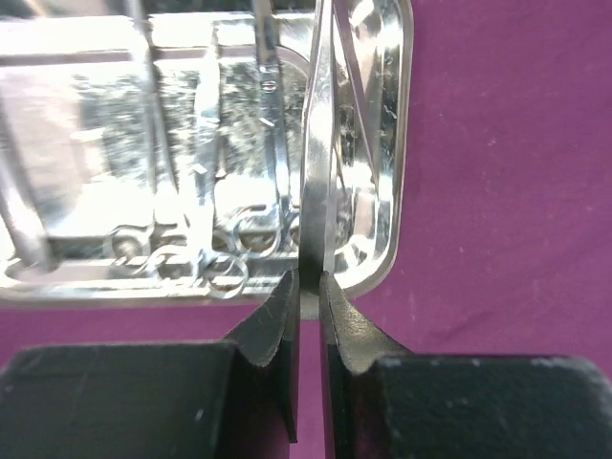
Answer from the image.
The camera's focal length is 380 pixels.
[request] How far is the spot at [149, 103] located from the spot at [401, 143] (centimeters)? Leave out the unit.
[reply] 12.1
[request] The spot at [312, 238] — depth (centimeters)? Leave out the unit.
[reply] 14.8
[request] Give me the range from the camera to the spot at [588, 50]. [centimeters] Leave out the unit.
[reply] 16.9
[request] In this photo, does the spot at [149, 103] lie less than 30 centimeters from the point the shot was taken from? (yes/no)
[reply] yes
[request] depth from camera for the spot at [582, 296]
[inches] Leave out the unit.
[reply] 8.9
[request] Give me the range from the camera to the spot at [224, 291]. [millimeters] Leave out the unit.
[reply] 216
